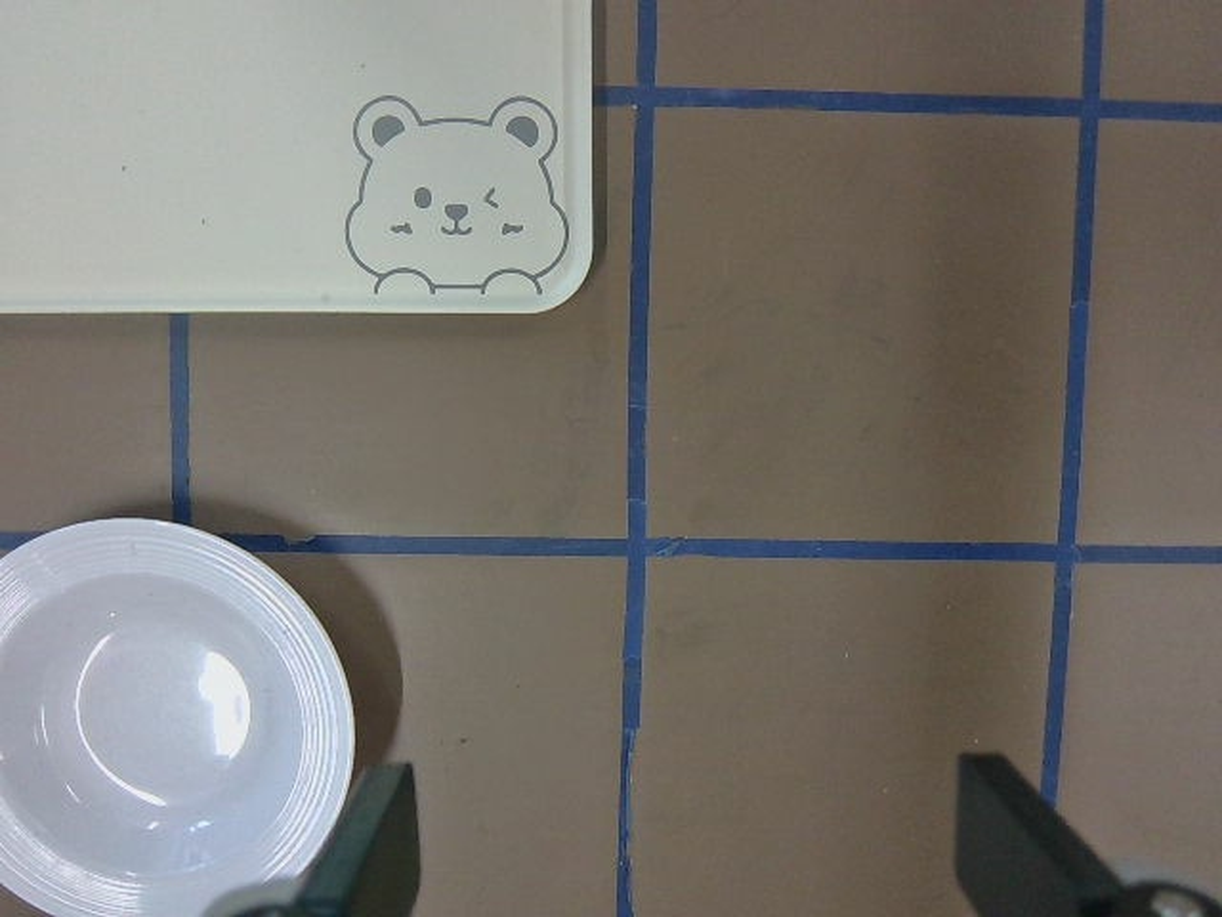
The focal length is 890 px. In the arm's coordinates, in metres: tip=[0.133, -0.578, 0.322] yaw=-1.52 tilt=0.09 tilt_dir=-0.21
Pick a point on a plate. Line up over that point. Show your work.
Plate: pixel (176, 711)
Going straight down, the gripper lands at: (625, 550)
Offset right in the picture ≈ -0.245 m
Offset up in the picture ≈ -0.082 m
Picture right, in the arm's axes = (cos(yaw), sin(yaw)) = (cos(-1.52), sin(-1.52)) = (0.051, -0.999)
Picture up, in the arm's axes = (-sin(yaw), cos(yaw)) = (0.999, 0.051)
Move = offset right * picture right + offset up * picture up = -0.245 * (0.051, -0.999) + (-0.082) * (0.999, 0.051) = (-0.094, 0.241) m
Target = tip + move = (0.133, -0.578) + (-0.094, 0.241) = (0.039, -0.337) m
Length of the move = sqrt((-0.094)^2 + 0.241^2) = 0.259 m
Lined up before the move (within 0.02 m)? 0.259 >= 0.02, so no
